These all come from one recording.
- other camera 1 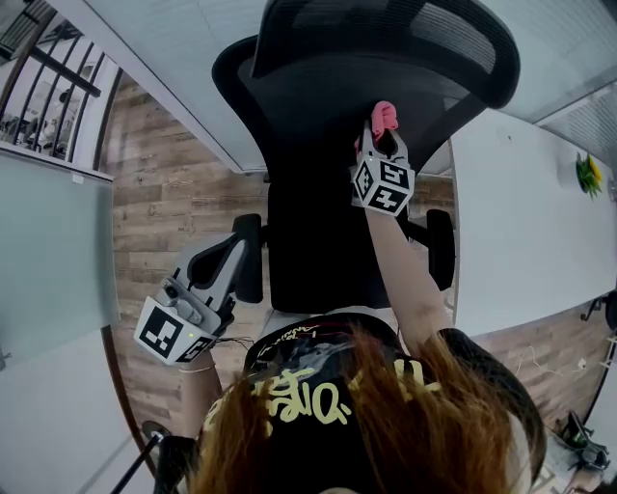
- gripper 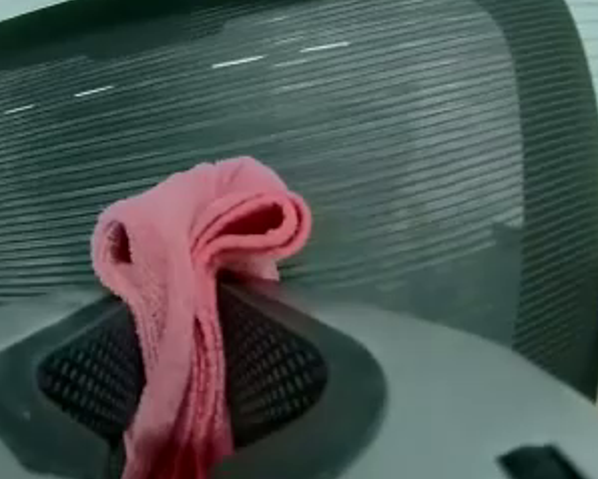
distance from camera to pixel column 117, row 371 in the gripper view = 0.087 m
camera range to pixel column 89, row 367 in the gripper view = 0.071 m
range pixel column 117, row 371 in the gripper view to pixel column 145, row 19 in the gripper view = 0.181 m
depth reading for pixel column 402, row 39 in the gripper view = 0.152 m
